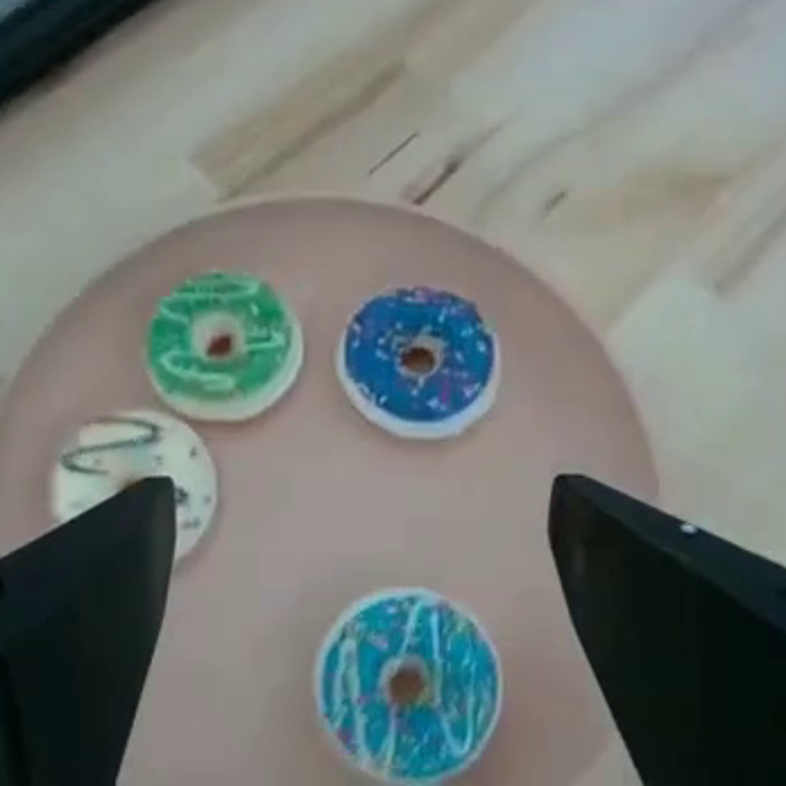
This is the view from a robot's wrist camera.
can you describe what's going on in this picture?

four small toy-like donuts sit on a round pink plate, which rests on a light wooden surface. one is green, one dark blue, one white and one a lighter teal blue. two dark gripper fingers reach in from the left and right sides.

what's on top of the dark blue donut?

small white and pink sprinkles

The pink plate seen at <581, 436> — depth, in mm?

214 millimeters

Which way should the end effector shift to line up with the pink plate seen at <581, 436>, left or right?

right

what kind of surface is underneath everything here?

it's a light wood surface with visible grain and some darker streaks.

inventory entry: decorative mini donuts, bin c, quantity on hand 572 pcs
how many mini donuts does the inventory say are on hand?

the inventory lists 572 pcs on hand.

